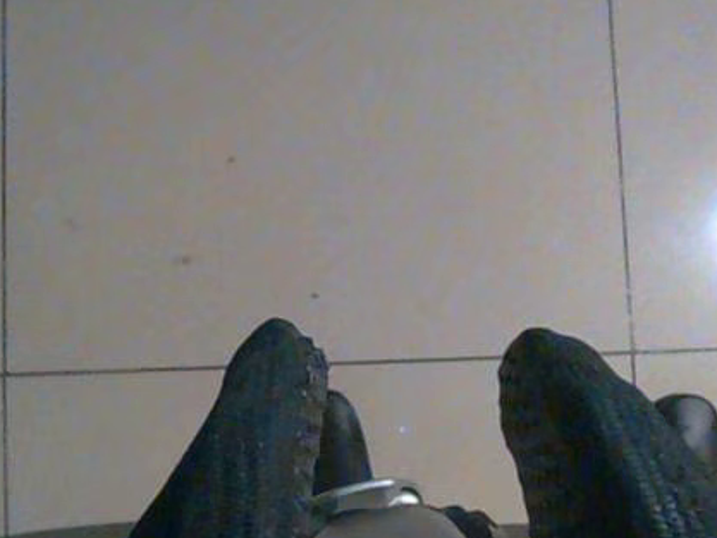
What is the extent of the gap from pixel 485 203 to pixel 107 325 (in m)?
0.36

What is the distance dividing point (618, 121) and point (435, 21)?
0.19 m

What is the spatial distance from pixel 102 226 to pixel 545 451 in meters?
0.60

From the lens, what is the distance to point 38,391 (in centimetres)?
60.1

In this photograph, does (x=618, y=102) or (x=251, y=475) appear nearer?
(x=251, y=475)

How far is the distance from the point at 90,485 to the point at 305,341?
578 mm

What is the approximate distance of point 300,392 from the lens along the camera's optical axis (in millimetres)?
83

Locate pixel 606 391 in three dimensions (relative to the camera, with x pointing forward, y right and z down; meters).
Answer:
(0.079, 0.028, 0.014)

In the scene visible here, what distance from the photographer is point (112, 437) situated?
0.60m

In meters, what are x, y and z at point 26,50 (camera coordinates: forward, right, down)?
(0.641, -0.302, -0.198)

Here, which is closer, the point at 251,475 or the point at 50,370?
the point at 251,475

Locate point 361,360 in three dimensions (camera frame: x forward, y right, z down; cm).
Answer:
(62.2, 0.3, 8.2)

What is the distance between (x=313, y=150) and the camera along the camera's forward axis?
64.1cm

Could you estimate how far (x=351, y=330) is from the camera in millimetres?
625

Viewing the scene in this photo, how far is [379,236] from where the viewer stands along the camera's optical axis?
63.5 cm

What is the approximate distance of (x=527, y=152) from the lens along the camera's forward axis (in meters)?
0.65

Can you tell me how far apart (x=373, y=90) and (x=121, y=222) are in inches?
10.20

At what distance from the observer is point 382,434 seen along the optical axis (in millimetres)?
618

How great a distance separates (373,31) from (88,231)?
0.32 metres

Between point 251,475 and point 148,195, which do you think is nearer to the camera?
point 251,475

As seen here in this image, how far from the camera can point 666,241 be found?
649 mm
